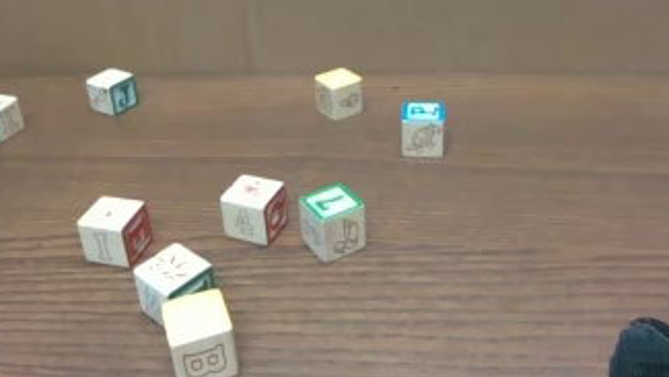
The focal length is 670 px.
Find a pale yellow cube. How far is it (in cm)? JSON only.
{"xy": [198, 322], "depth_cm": 31.3}
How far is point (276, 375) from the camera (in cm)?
32.0
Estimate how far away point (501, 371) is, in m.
0.311
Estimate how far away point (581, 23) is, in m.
0.577
